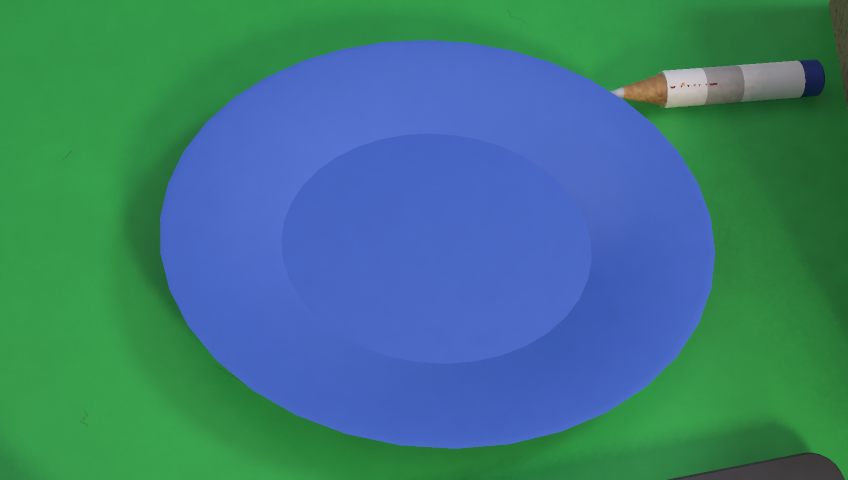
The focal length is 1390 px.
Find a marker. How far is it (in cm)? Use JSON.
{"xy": [728, 84], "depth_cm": 61.0}
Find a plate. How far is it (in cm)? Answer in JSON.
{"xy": [437, 244], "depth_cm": 55.1}
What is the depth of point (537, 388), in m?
0.496
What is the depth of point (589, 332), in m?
0.518
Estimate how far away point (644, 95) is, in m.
0.609
